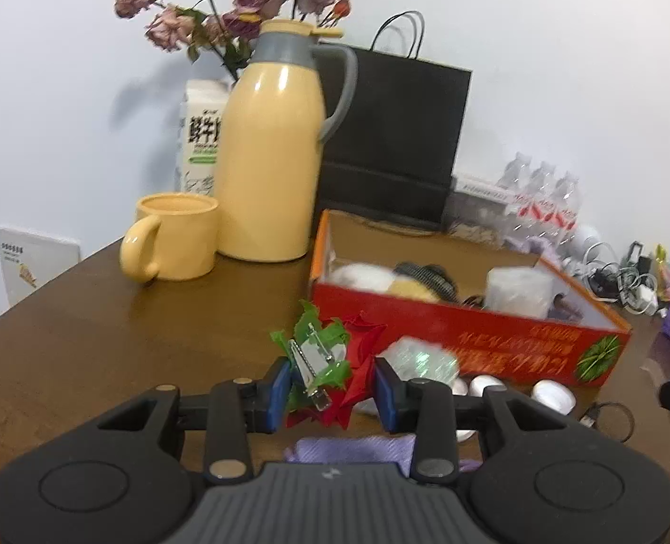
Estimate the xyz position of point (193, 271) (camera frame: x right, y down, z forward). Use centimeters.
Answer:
(-15.3, -0.1, 36.2)

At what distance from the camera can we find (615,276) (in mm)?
610

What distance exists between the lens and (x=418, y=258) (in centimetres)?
47.2

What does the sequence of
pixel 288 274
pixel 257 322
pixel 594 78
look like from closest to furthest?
pixel 257 322, pixel 288 274, pixel 594 78

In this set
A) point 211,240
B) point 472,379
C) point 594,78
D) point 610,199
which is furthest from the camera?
point 610,199

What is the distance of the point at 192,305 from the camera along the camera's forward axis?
1.042ft

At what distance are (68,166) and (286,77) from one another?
0.68 m

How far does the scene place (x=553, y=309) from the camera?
0.40 m

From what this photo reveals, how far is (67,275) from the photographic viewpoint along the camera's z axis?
312mm

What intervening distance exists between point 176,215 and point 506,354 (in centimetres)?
33.0

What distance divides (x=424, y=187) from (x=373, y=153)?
0.318 ft

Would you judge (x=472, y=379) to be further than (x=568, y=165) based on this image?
No

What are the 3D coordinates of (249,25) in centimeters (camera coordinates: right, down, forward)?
(-11.7, -34.2, 39.3)

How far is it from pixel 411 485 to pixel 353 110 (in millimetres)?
550

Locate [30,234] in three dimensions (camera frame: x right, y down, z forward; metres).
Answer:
(-0.870, -0.114, 0.730)

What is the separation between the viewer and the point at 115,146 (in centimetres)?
65.0

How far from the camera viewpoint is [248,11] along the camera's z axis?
373mm

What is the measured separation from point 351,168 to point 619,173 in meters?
0.64

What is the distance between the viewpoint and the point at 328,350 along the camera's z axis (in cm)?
14.3

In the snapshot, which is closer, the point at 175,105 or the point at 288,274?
the point at 288,274

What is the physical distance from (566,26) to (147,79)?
2.953 feet

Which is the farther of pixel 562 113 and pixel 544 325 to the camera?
pixel 562 113

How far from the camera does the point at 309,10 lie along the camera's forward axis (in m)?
0.40
